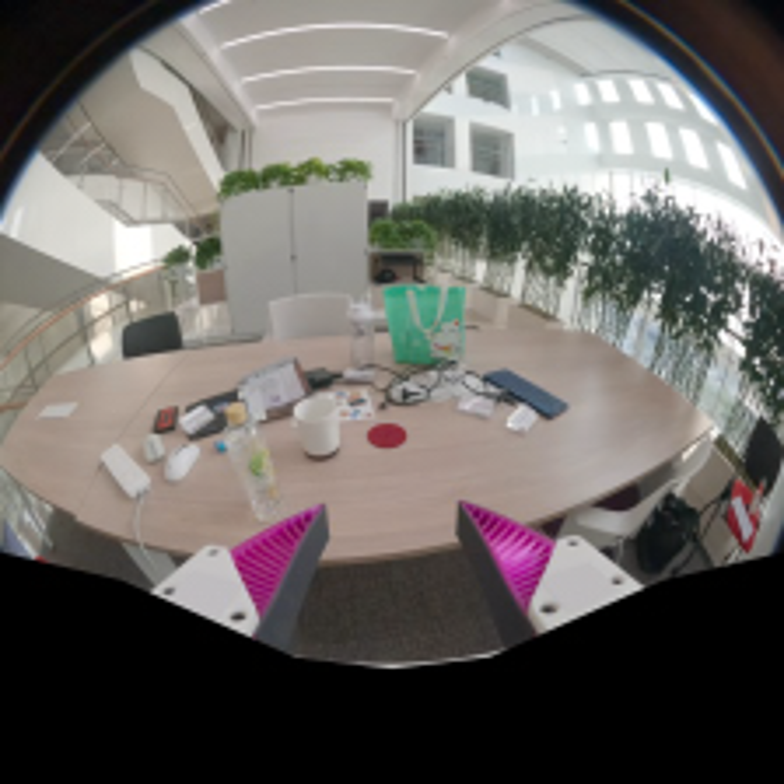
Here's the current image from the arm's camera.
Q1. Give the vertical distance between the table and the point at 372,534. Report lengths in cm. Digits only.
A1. 0.0

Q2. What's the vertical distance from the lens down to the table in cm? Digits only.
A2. 44.0

